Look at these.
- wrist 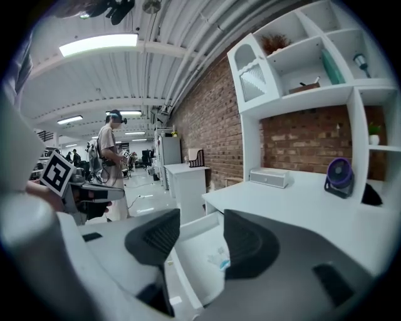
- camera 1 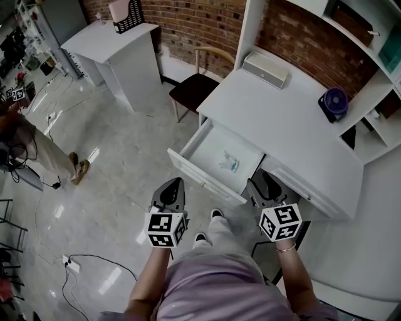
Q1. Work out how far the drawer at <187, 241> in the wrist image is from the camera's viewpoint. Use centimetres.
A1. Approx. 39 cm

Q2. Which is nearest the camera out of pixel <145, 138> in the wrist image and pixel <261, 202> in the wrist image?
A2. Pixel <261, 202> in the wrist image

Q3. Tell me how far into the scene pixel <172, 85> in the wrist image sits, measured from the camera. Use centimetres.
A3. Approx. 168 cm

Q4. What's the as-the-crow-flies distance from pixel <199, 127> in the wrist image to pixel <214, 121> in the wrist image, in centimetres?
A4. Approx. 46 cm

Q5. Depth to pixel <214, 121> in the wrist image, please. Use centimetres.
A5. Approx. 135 cm

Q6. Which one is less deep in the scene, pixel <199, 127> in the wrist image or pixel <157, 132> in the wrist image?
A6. Pixel <199, 127> in the wrist image

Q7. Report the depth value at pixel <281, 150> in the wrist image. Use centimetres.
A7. Approx. 64 cm

